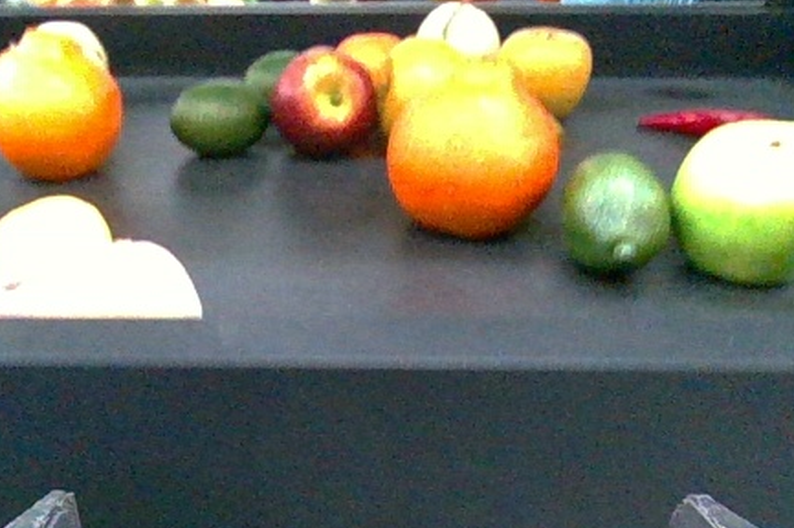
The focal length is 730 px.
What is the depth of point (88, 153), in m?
0.519
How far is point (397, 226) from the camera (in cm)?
43.6
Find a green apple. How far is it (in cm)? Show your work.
Pixel: (767, 200)
Opposite edges: (767, 120), (767, 285)
Apparent size = 285 - 120 = 165 px
True size ~ 8.2 cm
Distance from the camera = focal length * true size / apparent size = 730 * 8.2 / 165 = 36.3 cm
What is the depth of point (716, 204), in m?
0.346
